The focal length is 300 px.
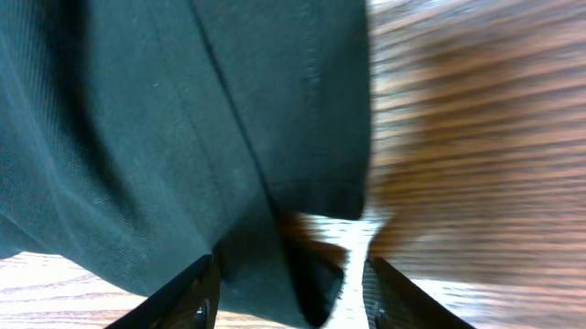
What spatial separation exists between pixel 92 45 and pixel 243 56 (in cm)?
5.4

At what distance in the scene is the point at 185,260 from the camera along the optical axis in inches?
4.49

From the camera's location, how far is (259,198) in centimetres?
9.9

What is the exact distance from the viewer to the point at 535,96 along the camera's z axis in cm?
6.9

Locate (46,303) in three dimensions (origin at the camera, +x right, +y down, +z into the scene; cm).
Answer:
(-15.8, 9.1, 19.0)

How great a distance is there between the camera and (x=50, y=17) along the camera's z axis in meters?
0.092

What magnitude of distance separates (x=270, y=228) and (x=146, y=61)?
0.068 metres

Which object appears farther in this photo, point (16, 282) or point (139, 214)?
point (16, 282)

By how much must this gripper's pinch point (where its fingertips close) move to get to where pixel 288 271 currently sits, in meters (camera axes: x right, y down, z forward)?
(0.000, 0.002, 0.005)

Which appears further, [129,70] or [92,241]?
[92,241]

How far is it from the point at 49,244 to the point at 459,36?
0.168m

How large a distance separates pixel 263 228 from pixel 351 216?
0.030 metres

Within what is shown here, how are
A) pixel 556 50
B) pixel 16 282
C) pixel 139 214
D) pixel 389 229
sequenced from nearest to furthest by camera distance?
1. pixel 556 50
2. pixel 389 229
3. pixel 139 214
4. pixel 16 282

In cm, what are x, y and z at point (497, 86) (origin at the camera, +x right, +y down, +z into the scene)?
(5.0, -1.9, 7.1)

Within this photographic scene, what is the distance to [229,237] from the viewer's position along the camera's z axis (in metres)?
0.104

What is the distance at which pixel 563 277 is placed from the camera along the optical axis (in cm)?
8.2

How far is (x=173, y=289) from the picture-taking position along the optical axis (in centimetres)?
6.9

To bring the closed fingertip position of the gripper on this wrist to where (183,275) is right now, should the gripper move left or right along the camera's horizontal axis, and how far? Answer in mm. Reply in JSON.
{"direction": "left", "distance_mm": 27}

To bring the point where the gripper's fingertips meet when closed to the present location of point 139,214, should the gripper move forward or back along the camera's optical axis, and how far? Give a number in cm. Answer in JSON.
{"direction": "forward", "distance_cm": 1.8}

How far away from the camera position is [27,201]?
0.405ft

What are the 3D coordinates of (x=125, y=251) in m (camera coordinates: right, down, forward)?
(-0.066, 0.036, 0.119)

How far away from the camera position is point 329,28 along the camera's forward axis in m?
0.077

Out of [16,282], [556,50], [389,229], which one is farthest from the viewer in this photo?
[16,282]

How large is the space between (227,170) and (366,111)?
4.8 cm

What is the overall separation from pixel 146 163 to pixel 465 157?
10.2 centimetres

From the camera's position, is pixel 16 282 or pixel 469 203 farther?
pixel 16 282

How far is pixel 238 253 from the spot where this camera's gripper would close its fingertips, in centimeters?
2.0
